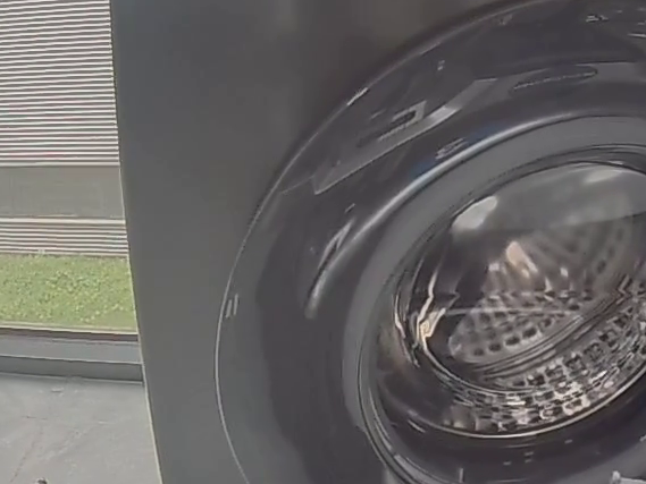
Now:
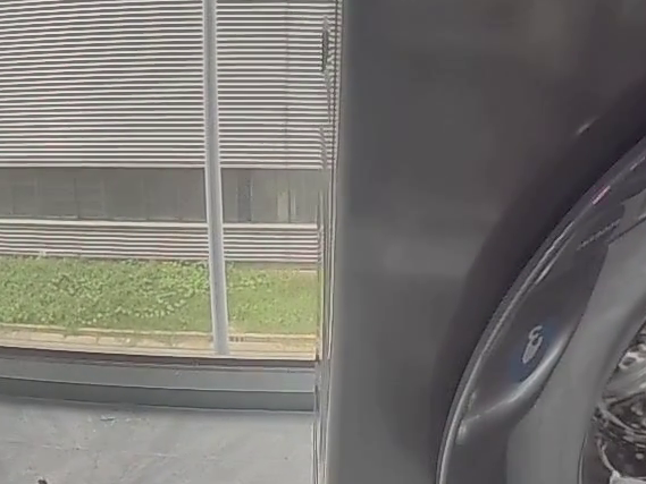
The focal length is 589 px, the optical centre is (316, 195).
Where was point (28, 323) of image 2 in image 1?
out of view
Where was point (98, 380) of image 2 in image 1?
[52, 356]
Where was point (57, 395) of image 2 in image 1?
[15, 370]
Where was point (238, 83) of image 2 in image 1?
hidden
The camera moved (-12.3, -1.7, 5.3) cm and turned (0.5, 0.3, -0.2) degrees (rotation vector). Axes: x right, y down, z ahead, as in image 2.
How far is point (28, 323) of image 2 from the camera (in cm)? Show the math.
Same point in image 1: out of view, so can't triangulate
Estimated depth ≈ 104.6 cm
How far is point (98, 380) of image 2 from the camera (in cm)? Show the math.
Same point in image 1: (52, 356)
Lens distortion: too large to triangulate
Estimated depth ≈ 101.2 cm
